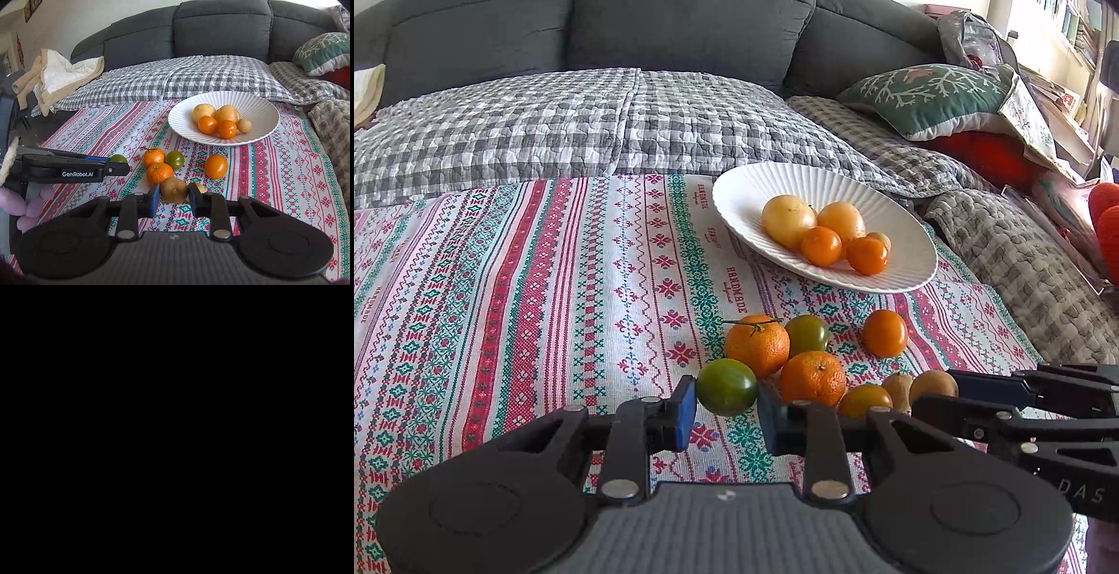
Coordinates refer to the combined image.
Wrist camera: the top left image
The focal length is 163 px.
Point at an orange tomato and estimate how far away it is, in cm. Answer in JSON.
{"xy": [216, 166], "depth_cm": 21.4}
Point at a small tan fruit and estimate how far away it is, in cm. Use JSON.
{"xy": [244, 125], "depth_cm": 24.9}
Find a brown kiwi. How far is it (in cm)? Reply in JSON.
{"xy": [174, 189], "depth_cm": 13.6}
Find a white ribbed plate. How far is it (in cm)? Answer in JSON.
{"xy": [258, 105], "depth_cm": 30.1}
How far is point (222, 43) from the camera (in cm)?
70.8
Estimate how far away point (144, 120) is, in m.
0.388
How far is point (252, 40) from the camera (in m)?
0.633
